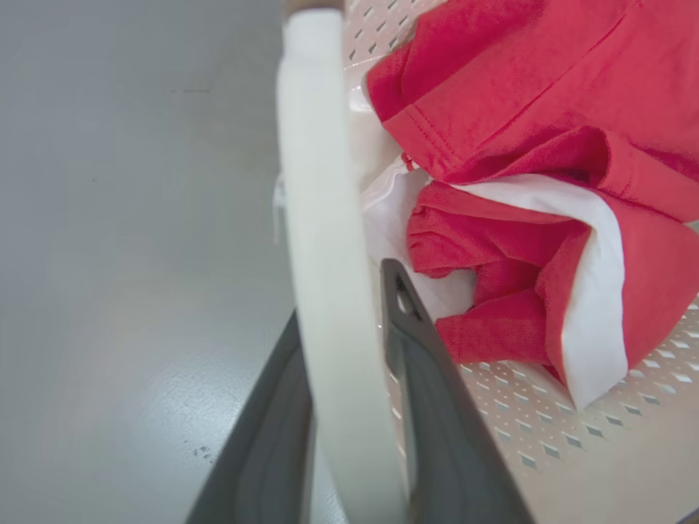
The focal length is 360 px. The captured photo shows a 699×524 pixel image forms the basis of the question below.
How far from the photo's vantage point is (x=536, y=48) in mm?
131

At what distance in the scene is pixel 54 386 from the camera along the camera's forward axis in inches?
6.88

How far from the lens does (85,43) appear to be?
156 millimetres

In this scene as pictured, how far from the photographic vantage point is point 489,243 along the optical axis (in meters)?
0.162

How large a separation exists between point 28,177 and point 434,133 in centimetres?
18.4

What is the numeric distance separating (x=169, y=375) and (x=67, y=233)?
0.289 ft

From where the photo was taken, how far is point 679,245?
0.152 m

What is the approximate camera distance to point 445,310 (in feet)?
0.639

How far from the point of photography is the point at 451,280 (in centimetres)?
19.1

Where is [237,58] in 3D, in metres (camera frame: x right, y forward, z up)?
(-0.058, 0.178, 0.105)

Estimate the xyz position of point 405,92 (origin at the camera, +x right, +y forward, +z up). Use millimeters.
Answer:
(25, 153, 74)

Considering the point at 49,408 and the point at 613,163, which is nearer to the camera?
the point at 613,163

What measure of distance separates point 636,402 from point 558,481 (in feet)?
0.180

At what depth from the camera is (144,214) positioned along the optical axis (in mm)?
176

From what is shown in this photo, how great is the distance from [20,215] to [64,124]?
47 mm

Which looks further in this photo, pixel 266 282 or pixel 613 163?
pixel 266 282

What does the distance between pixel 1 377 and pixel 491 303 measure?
242 millimetres

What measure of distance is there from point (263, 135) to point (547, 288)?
0.157m

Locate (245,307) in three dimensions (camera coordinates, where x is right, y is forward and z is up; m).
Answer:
(-0.058, 0.201, -0.025)

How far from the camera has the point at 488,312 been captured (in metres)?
0.174
